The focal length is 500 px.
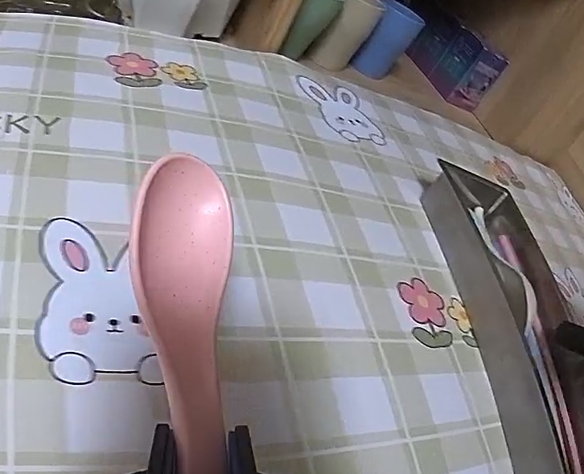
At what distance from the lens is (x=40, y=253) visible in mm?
219

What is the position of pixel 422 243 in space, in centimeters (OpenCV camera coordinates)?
(10.3, 0.3, 37.9)

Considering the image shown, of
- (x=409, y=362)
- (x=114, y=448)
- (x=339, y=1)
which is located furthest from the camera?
(x=339, y=1)

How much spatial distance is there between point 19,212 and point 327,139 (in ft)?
0.867

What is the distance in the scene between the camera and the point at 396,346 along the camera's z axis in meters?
0.289

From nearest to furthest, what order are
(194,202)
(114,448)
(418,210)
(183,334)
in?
(183,334) < (194,202) < (114,448) < (418,210)

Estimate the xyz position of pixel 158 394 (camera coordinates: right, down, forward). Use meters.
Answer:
(-0.057, 0.068, 0.200)

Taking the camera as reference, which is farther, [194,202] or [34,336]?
[34,336]

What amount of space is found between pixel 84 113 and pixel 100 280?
0.457 feet

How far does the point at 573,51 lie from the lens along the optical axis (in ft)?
1.969

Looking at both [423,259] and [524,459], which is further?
[423,259]

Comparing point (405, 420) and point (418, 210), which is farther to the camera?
point (418, 210)

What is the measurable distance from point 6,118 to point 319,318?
0.229 metres

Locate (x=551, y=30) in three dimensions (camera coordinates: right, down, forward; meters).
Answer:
(0.401, -0.319, 0.630)

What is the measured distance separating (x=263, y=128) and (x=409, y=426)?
0.796ft

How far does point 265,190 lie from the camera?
32.9 centimetres

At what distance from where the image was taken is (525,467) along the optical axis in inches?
10.34

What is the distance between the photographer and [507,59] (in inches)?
27.71

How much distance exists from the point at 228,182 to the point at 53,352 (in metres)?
0.165

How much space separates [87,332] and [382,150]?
0.329 metres

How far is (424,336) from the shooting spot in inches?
12.12

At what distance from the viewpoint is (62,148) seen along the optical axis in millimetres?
273

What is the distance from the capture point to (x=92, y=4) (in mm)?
478
